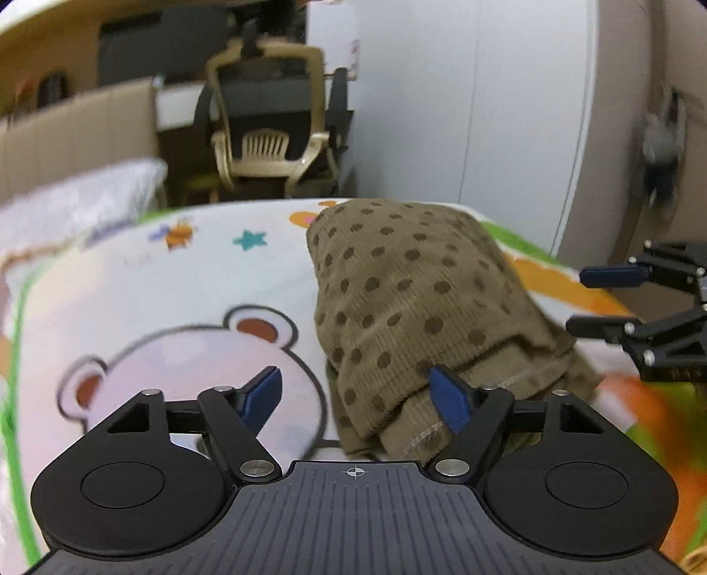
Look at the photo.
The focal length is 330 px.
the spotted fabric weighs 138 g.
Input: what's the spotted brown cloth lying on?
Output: a cartoon-printed mat
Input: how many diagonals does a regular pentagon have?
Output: a regular pentagon has five diagonals.
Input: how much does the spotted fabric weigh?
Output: the spotted fabric weighs 138 g.
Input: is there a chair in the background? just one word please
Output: yes
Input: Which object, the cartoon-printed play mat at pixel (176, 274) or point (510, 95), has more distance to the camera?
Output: point (510, 95)
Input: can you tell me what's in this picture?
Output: a black gripper with blue-tipped fingers is in front of a crumpled brown polka-dot cloth on a colourful cartoon mat, with another gripper at the right and a chair in the blurry background.
